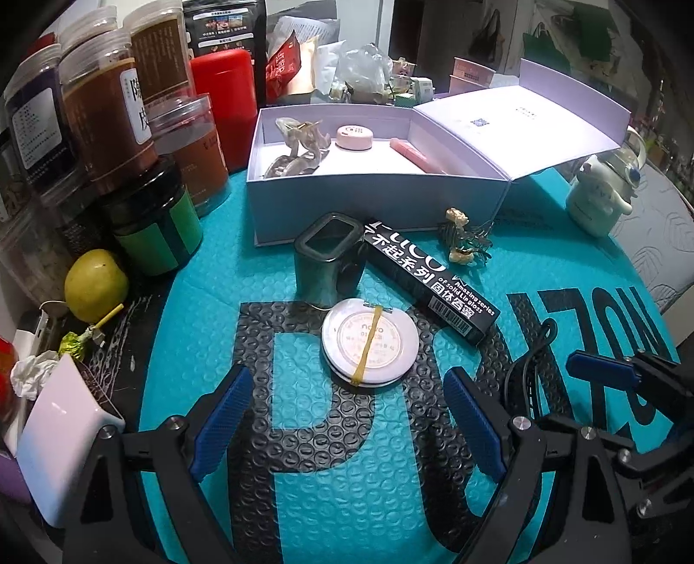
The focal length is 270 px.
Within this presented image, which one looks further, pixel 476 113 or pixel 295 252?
pixel 476 113

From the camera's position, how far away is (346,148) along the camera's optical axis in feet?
1.031

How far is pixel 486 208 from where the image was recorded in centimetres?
21.7

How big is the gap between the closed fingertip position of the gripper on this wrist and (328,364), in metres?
0.015

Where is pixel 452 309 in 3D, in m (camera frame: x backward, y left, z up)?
(-0.155, -0.066, -0.010)

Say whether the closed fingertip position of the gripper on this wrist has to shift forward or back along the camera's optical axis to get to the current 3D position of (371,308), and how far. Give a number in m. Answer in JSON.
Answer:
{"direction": "forward", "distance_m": 0.025}

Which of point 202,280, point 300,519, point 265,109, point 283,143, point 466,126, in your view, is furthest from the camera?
point 283,143

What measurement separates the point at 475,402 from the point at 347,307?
90 millimetres

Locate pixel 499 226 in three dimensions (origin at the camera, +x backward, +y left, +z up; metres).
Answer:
(-0.244, -0.164, 0.071)

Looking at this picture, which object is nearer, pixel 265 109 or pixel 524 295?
pixel 524 295

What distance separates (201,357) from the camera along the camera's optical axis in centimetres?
14.2

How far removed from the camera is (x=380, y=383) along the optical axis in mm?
132

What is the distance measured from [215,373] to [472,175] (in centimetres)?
29.3

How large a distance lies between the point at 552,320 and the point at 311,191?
0.200 m

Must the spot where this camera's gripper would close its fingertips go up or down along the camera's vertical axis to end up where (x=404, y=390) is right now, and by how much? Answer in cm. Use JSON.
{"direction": "down", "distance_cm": 1.9}

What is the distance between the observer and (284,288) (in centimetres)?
17.7

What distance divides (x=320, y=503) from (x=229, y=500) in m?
0.046

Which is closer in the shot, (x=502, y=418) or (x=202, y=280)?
(x=502, y=418)

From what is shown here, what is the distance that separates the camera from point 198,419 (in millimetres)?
71

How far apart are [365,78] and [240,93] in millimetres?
265

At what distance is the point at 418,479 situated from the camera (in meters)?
0.107

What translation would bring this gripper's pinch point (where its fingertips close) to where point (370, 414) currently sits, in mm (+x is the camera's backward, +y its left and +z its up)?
(1, -13, -29)

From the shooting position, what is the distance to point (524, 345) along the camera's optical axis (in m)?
0.159

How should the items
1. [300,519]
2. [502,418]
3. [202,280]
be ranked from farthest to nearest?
[202,280], [300,519], [502,418]

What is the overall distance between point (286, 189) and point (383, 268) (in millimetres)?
87

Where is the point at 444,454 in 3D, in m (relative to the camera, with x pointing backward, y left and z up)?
(-0.116, -0.053, -0.085)

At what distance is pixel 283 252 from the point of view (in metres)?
0.198
